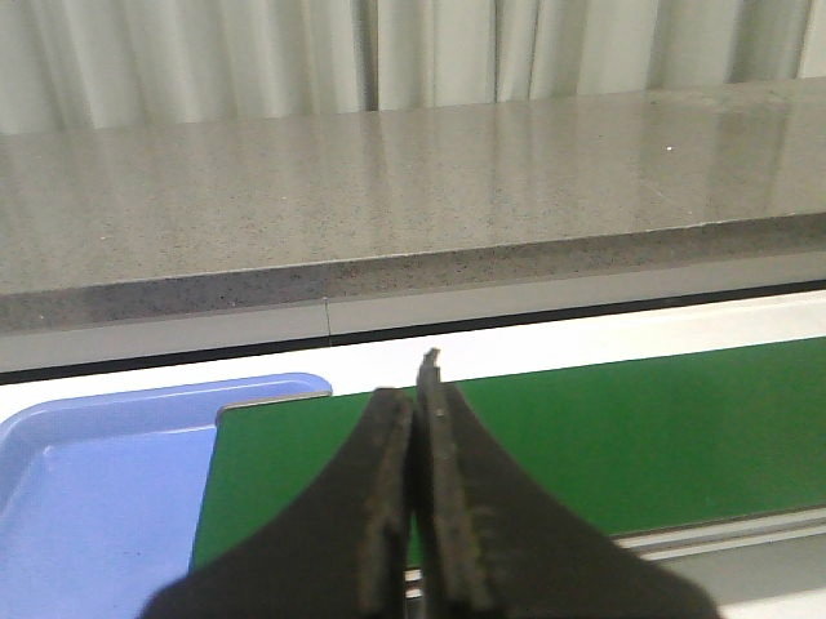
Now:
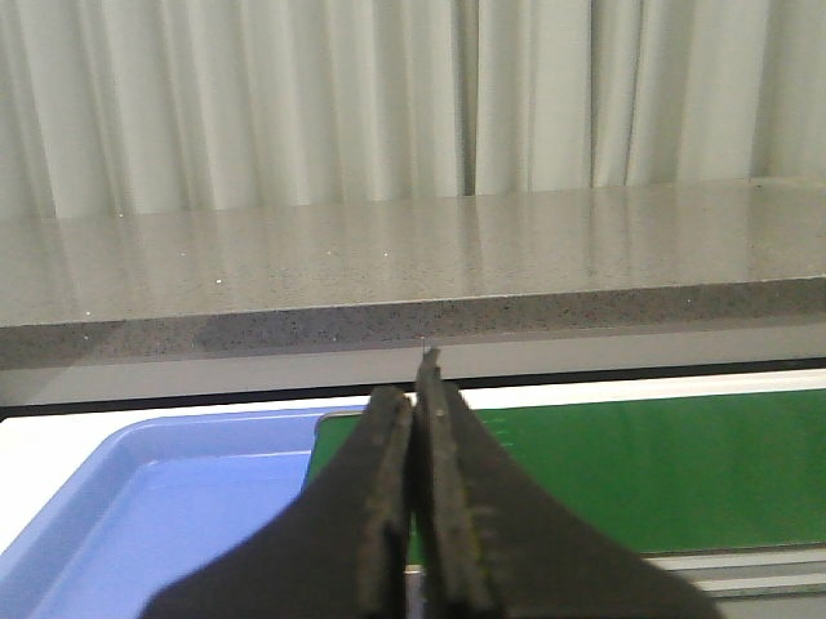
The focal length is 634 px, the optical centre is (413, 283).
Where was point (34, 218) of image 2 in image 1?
out of view
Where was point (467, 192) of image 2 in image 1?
[370, 106]
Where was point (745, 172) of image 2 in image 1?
[641, 83]
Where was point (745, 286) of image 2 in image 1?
[630, 237]
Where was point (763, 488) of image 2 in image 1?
[627, 468]
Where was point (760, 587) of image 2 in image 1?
hidden
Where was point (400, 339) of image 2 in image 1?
[302, 300]
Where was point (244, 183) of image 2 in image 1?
[124, 100]
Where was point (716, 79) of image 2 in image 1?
out of view
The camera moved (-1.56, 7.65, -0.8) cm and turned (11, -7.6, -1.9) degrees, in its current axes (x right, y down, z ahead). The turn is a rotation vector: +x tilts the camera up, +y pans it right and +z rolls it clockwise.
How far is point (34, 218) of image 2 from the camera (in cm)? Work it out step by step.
Match in image 1: out of view, so can't triangulate
Depth by eye ≈ 111.3 cm
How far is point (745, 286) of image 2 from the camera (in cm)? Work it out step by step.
Match in image 1: (630, 237)
Lens distortion: small
Corrected for the turn = (630, 237) rotated by (-11, 7.6, 1.9) degrees = (730, 369)
Parallax in y = 369 − 286 = 83 px
Pixels from centre = 369 − 283 = 86 px
Depth = (focal length × move down − pixels from centre × move ahead) ÷ parallax = (634 × 7.65 − 86 × (-0.8)) ÷ 83 = (4850.1 − (-68.8)) ÷ 83 = 4918.9 ÷ 83 = 59.3 cm
